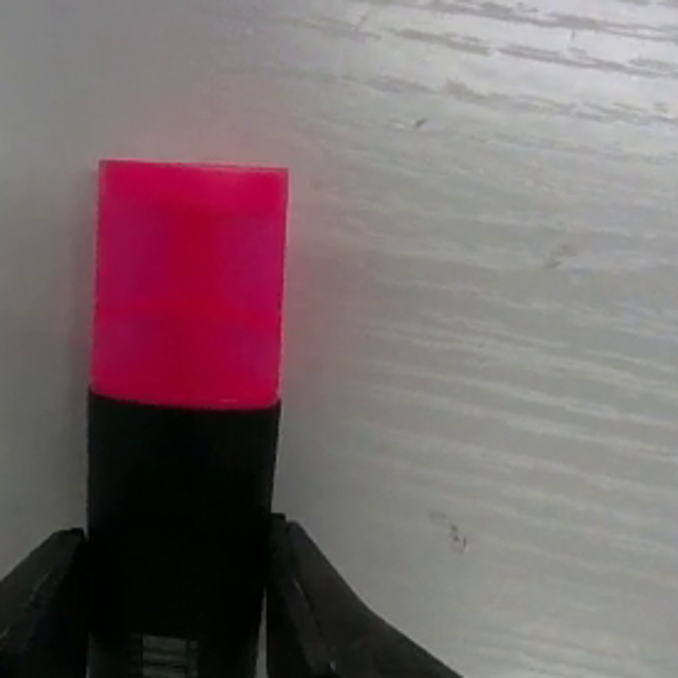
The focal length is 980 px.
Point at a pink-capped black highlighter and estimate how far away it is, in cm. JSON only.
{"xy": [188, 326], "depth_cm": 12.6}
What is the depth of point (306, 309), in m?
0.144
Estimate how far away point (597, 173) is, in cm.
13.7
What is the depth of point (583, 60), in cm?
13.4
